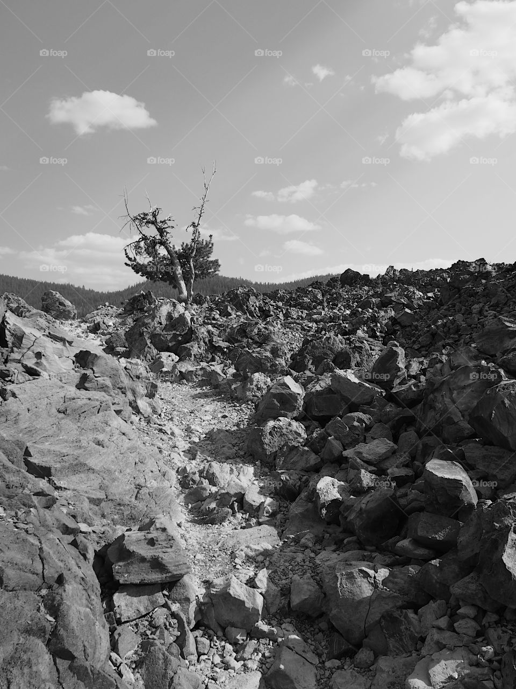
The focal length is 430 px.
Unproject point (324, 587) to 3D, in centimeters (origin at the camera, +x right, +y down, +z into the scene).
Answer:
(107, 389, 684)

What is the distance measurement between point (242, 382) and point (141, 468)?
25.0ft

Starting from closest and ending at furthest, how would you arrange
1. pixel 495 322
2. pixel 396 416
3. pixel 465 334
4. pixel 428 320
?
pixel 396 416 < pixel 495 322 < pixel 465 334 < pixel 428 320

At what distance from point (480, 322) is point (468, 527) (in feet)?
44.5

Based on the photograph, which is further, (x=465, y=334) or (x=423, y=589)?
(x=465, y=334)

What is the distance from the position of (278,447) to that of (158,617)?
6.31m

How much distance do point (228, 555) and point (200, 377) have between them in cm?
1116

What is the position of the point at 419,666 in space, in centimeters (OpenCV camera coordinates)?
(199, 396, 526)

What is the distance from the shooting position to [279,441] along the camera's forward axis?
485 inches

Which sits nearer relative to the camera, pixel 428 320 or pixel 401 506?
pixel 401 506

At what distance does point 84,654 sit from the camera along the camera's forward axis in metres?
5.14

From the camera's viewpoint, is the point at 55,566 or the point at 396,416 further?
the point at 396,416

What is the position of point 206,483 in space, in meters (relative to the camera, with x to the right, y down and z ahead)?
(-1.28, 3.45, 10.59)

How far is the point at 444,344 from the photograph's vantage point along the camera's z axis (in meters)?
17.2

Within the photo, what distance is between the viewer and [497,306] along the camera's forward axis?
64.1ft

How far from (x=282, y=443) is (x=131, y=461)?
4.28m

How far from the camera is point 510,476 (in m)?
7.50

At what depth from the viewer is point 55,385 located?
11.3m

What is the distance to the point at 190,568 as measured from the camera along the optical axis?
749 cm

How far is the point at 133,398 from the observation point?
1411 centimetres

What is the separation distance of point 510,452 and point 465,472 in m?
1.11

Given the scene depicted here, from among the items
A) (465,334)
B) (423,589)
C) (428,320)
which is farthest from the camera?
(428,320)

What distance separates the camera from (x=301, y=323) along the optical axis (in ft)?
87.6
